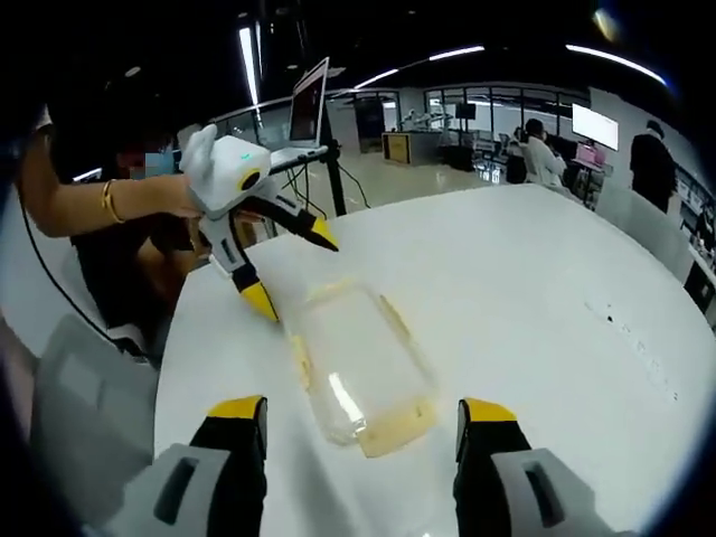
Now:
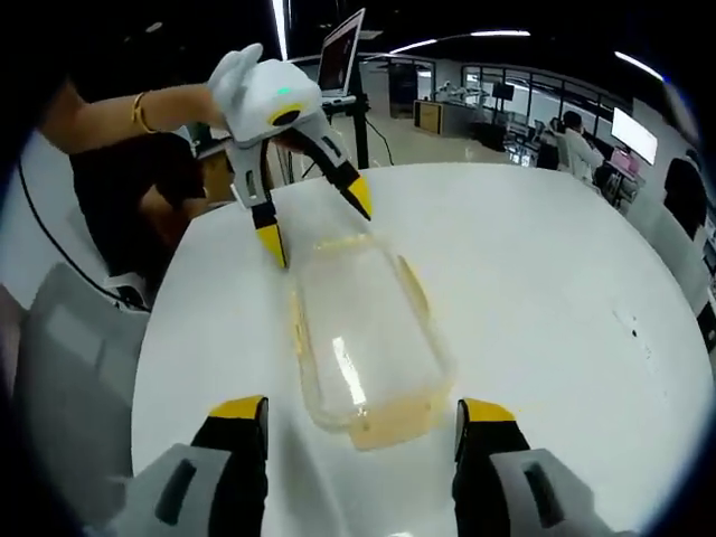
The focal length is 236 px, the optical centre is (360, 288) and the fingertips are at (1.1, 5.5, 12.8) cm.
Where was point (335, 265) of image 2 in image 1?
[324, 311]
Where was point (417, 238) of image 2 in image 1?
[395, 276]
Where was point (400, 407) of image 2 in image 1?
[395, 414]
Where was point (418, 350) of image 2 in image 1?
[405, 369]
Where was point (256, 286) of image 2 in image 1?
[254, 339]
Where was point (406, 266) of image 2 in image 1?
[387, 303]
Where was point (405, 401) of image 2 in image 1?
[399, 411]
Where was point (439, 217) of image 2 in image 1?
[413, 253]
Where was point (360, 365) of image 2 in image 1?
[355, 389]
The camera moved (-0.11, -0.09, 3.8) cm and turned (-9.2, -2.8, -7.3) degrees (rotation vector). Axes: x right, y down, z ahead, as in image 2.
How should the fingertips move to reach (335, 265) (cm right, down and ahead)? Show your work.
Match in image 1: (324, 311)
Lens distortion: small
With the camera's turn undone = (324, 311) rotated by (9.2, 2.8, 7.3) degrees = (336, 269)
Parallax in y = 269 - 265 = 4 px, too small to triangulate
Estimated depth ≈ 24.6 cm
Right of the camera = (x - centre x) · depth / focal length = (335 - 360) · 24.6 / 236 = -2.6 cm
Down from the camera = (y - centre y) · depth / focal length = (265 - 288) · 24.6 / 236 = -2.4 cm
From the fingertips = (right, down, depth) - fingertips = (-2.6, -2.4, 24.6) - (1.1, 5.5, 12.8) = (-3.7, -7.9, 11.8) cm
Between the fingers? no
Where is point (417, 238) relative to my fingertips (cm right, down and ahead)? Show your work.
Match in image 1: (395, 276)
Lens distortion: small
With the camera's turn undone = (395, 276) rotated by (9.2, 2.8, 7.3) degrees = (411, 243)
Parallax in x = 411 - 417 = -6 px, too small to triangulate
Estimated depth ≈ 27.1 cm
Right of the camera ≈ 6.8 cm
Down from the camera ≈ -5.9 cm
From the fingertips = (right, down, depth) - fingertips = (6.8, -5.9, 27.1) - (1.1, 5.5, 12.8) = (5.7, -11.4, 14.3) cm
Between the fingers? no
